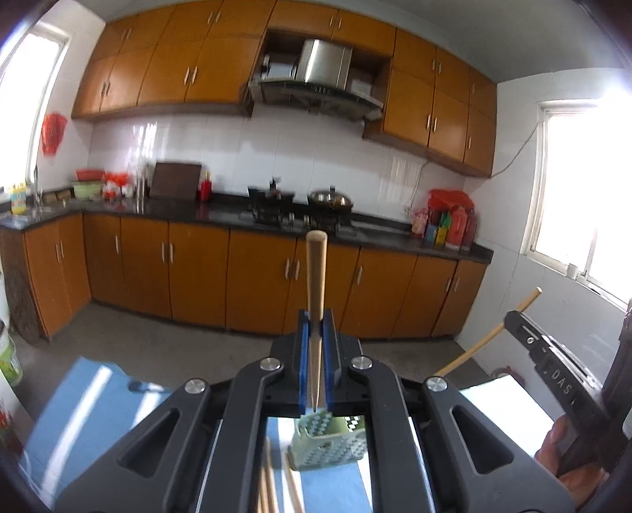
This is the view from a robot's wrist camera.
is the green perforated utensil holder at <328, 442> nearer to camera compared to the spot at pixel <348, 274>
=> yep
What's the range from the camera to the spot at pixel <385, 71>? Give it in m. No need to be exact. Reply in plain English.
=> Seen from the camera, the spot at pixel <385, 71> lies at a depth of 1.33 m.
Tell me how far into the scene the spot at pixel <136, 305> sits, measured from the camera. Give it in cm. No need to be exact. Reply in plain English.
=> In this image, the depth of the spot at pixel <136, 305> is roughly 132 cm.
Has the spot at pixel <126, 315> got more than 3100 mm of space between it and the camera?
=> nope
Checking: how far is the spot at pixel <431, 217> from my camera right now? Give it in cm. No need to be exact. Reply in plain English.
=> Relative to the camera, the spot at pixel <431, 217> sits at a depth of 189 cm.
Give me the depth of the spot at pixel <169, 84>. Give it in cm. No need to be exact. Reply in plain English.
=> In camera coordinates, the spot at pixel <169, 84> has a depth of 108 cm.
